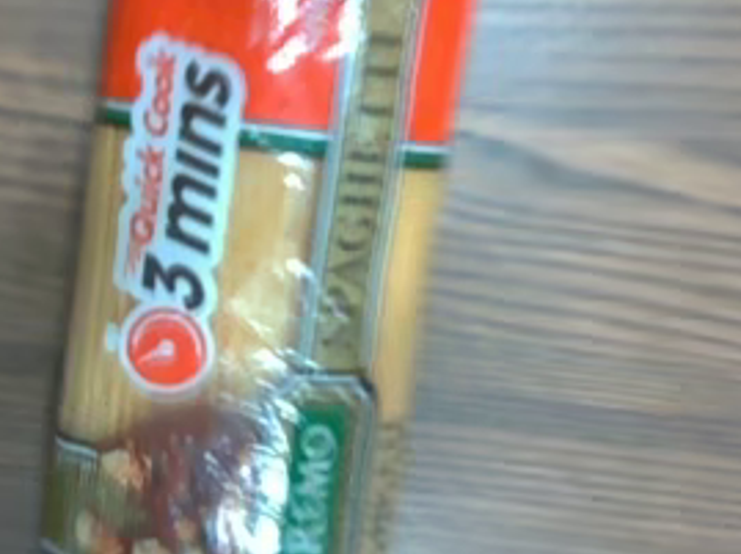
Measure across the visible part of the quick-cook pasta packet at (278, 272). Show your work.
Real size ≈ 7.6 cm
Edges: (81, 249), (420, 290)
Size in pixels = √((420 − 81)² + (290 − 249)²) = 341 px
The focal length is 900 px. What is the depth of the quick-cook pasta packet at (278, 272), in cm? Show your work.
Distance = focal length × real size ÷ size in pixels = 900 × 7.6 ÷ 341 = 20.1 cm
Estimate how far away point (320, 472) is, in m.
0.200
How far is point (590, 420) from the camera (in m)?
0.238
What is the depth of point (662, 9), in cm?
22.9
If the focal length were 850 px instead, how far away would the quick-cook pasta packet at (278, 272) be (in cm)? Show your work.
Distance = focal length × real size ÷ size in pixels = 850 × 7.6 ÷ 341 = 18.9 cm
